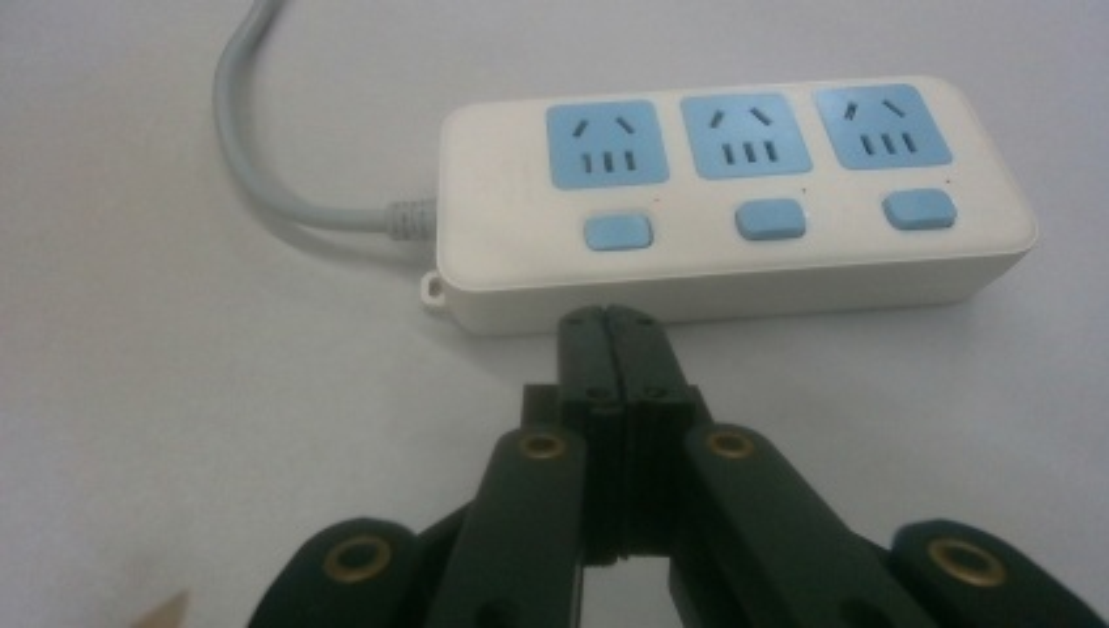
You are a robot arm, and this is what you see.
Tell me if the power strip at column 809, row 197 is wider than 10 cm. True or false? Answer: false
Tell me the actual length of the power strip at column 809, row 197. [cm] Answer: Around 16.2 cm long.
